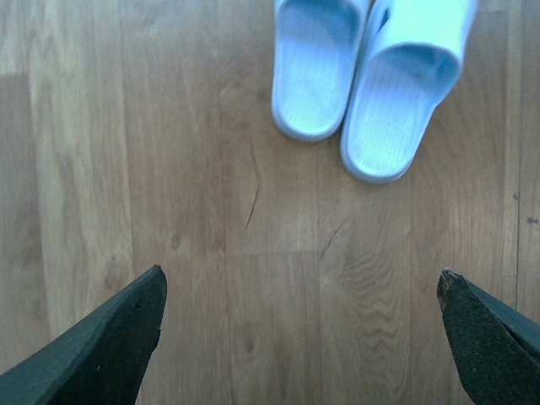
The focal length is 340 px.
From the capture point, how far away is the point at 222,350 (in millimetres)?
398

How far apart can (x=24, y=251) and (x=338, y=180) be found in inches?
14.66

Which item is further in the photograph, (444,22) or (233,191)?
(233,191)

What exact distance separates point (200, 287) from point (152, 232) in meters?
0.08

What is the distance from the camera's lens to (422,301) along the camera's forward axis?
390 mm

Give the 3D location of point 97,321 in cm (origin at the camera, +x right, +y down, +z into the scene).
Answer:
(-4.0, 2.6, 7.7)

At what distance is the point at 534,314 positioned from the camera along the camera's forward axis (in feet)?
1.26

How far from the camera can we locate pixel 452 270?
0.38 meters

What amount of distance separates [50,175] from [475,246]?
1.616 ft

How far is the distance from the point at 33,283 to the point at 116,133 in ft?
0.66

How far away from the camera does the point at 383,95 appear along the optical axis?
349 millimetres

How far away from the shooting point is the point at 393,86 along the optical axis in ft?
1.14

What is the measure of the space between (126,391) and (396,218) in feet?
1.14

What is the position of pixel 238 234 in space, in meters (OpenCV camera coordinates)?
(-0.036, 0.032, 0.387)

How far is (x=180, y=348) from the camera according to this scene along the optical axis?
1.303ft

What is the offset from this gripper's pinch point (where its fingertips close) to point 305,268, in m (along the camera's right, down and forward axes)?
(0.033, 0.050, 0.288)

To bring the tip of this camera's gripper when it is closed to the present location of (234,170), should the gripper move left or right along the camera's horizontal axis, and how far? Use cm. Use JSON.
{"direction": "left", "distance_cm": 4.8}

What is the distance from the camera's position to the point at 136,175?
38.2 centimetres

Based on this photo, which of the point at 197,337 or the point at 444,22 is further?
the point at 197,337

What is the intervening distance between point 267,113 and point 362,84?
0.10 metres

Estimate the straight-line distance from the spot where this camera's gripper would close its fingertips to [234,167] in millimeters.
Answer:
290

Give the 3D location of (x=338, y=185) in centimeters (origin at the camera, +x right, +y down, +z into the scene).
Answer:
(7.8, -2.4, 37.9)

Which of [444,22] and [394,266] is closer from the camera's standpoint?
[444,22]

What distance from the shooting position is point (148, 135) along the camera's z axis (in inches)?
14.90

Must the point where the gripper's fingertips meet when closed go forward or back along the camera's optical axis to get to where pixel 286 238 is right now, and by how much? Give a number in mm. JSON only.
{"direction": "forward", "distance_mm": 285}
